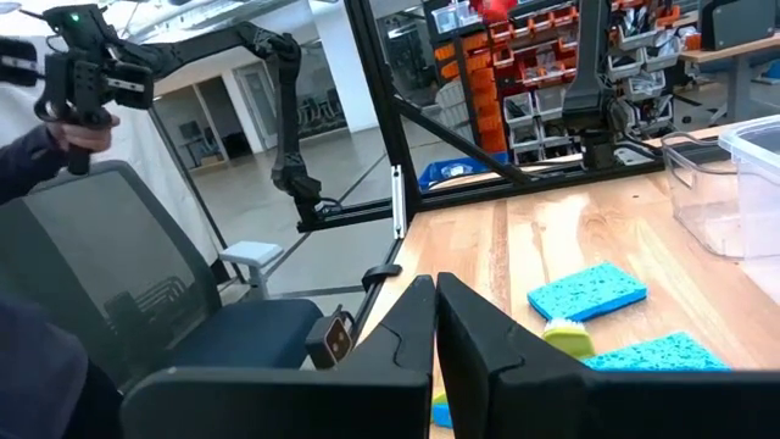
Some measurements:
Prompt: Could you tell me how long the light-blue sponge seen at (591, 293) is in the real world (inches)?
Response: I'd guess 4.2 in.

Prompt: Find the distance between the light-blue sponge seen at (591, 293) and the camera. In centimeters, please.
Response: I'd estimate 41.8 cm.

